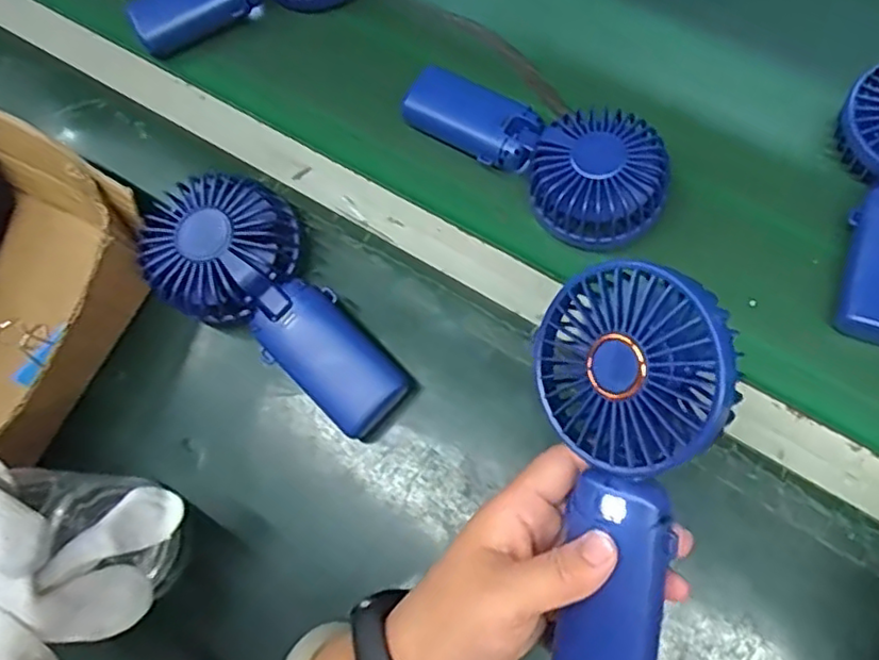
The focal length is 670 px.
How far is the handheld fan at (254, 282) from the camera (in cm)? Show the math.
Endpoints: (155, 203), (411, 391)
Real size ≈ 18.5 cm
Apparent size = √((411 − 155)² + (391 − 203)²) = 318 px
Distance = focal length × real size / apparent size = 670 × 18.5 / 318 = 39.0 cm
